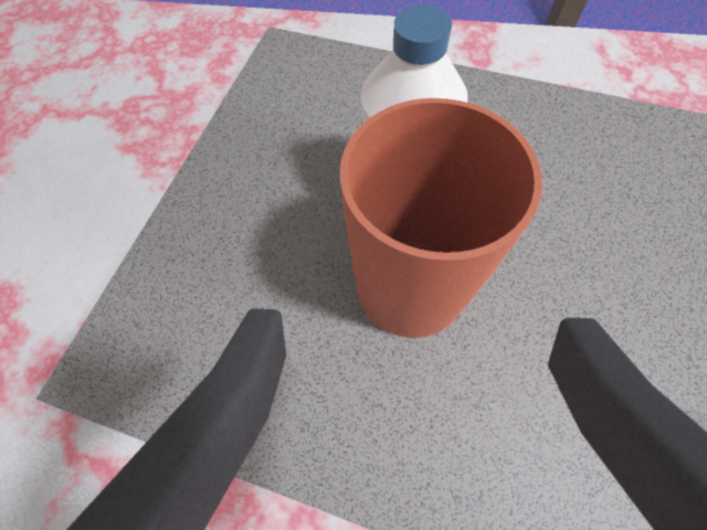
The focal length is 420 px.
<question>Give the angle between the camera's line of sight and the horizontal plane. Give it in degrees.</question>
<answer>About 64 degrees</answer>
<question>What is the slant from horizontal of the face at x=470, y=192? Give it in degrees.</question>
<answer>About 88 degrees</answer>
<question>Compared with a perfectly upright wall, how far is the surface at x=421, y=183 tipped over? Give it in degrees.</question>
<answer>About 2 degrees</answer>
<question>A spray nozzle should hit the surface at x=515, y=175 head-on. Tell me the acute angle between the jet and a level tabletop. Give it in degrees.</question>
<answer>About 1 degree</answer>
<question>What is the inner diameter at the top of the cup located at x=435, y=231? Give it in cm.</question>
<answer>About 8.5 centimetres</answer>
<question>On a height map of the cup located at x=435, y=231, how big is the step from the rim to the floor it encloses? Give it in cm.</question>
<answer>About 13.5 centimetres</answer>
